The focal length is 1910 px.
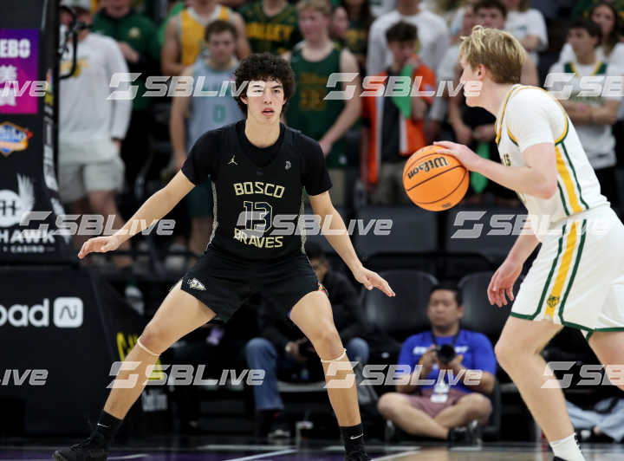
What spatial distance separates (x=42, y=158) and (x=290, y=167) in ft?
14.2

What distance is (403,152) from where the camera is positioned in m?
18.5

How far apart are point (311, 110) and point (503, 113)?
9.29 m

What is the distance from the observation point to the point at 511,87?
9523mm

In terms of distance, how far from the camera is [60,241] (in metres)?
14.7

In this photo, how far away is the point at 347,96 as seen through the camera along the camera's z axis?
18.2 m

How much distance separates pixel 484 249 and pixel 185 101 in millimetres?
3231

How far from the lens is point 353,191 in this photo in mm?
19684

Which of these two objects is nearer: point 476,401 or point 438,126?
point 476,401

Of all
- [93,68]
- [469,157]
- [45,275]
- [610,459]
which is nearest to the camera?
[469,157]

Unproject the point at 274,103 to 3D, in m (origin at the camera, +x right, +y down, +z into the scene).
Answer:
(-0.21, -0.71, 10.66)

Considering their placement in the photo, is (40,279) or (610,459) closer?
(610,459)

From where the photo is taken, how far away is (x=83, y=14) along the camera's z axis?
61.4 feet

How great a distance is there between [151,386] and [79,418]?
1.34 meters

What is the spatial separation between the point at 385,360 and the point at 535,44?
423cm

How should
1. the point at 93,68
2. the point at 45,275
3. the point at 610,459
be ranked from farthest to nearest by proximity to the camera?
the point at 93,68 → the point at 45,275 → the point at 610,459

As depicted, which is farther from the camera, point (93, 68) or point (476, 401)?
point (93, 68)

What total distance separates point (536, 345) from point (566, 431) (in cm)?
44

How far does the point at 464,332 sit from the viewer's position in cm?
1603

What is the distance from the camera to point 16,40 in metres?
14.7

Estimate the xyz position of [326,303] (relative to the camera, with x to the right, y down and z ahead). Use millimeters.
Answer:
(80, 407, 10633)

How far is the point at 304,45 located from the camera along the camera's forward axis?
1874 cm

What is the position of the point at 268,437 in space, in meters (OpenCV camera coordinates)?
(-0.36, 1.68, 15.55)
